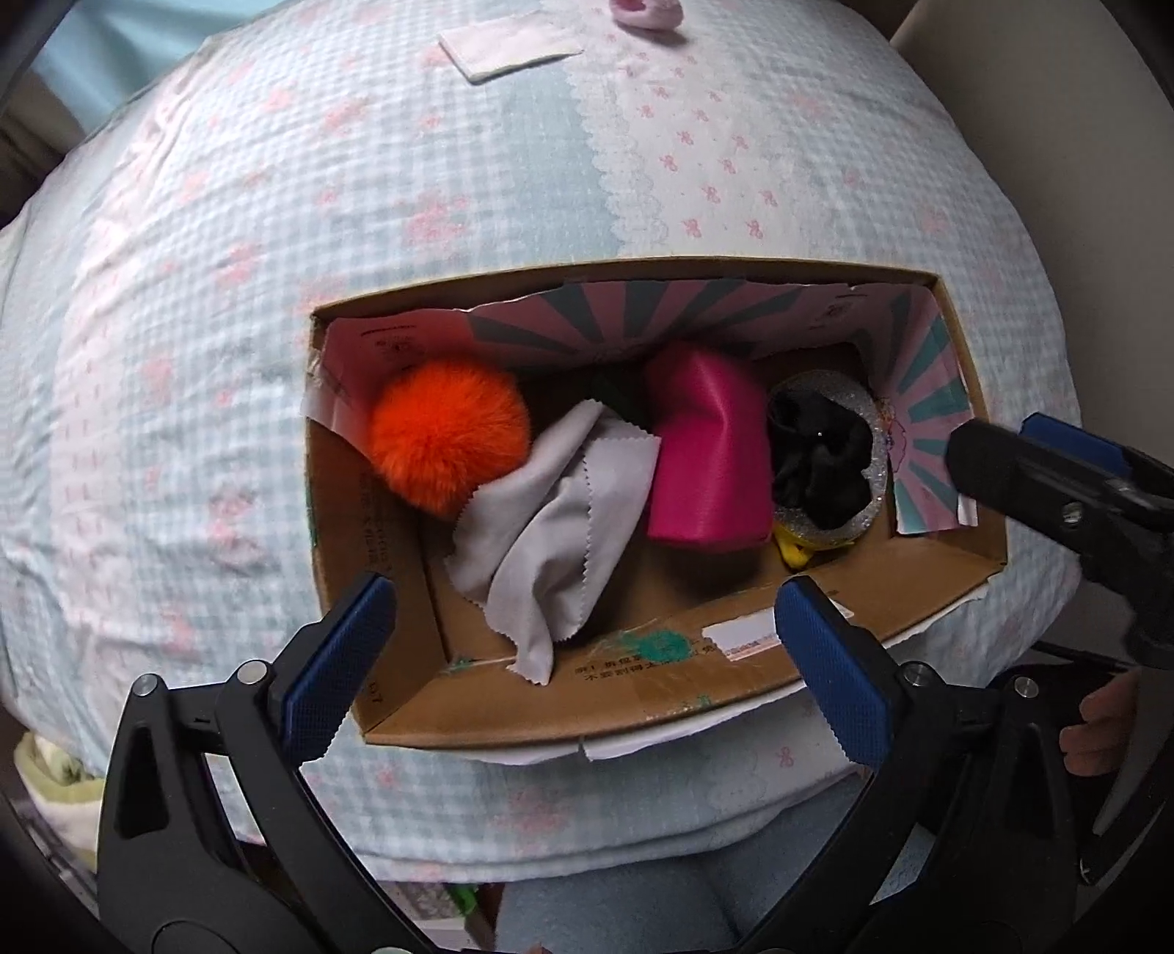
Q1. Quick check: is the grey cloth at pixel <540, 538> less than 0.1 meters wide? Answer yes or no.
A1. Yes

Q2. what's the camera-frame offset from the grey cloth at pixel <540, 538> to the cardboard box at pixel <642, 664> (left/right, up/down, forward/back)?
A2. Right 0.042 meters, down 0.053 meters and back 0.011 meters

